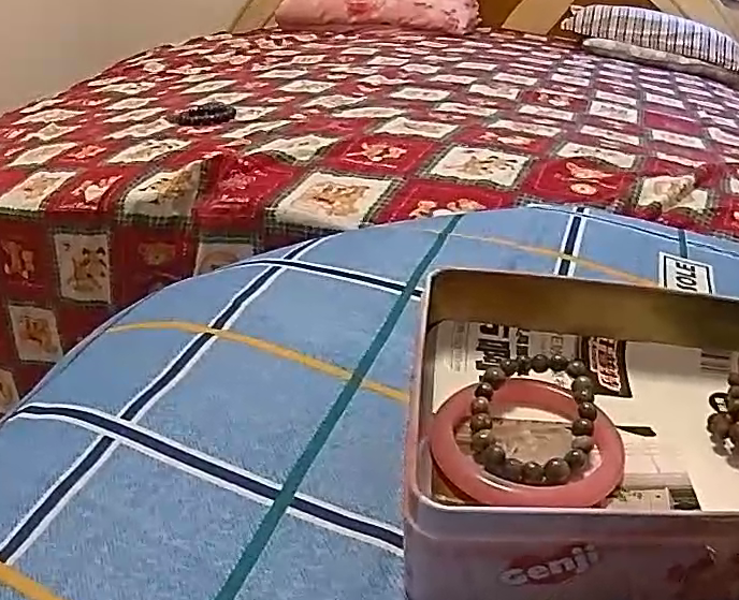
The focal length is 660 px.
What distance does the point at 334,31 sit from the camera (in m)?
1.89

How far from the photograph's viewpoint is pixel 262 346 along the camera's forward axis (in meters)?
0.31

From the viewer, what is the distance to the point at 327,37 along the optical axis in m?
1.80

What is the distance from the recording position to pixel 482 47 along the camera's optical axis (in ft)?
5.50

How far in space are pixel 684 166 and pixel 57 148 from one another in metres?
0.73

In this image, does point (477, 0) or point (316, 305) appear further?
point (477, 0)

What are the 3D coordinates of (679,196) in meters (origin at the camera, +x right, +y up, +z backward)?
(0.267, 0.103, -0.542)

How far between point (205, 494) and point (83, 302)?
1.618 ft

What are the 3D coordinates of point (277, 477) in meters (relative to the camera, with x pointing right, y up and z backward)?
(-0.035, -0.063, -0.237)

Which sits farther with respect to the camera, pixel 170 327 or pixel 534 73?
pixel 534 73

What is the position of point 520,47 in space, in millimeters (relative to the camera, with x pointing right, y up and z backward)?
(375, 725, -1737)

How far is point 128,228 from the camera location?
597mm

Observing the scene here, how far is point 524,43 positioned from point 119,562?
1.97 meters

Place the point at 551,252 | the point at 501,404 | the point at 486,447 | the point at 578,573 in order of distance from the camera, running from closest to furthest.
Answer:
the point at 578,573 → the point at 486,447 → the point at 501,404 → the point at 551,252

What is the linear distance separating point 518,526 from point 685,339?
0.18 metres

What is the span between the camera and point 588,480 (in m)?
0.23

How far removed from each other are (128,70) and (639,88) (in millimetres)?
1110

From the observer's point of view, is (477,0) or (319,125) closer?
(319,125)

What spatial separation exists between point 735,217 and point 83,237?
0.60 meters

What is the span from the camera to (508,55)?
61.29 inches

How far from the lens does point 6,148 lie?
0.82 metres

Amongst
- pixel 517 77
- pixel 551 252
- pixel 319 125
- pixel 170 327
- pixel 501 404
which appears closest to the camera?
pixel 501 404

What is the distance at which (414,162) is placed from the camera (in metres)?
0.60
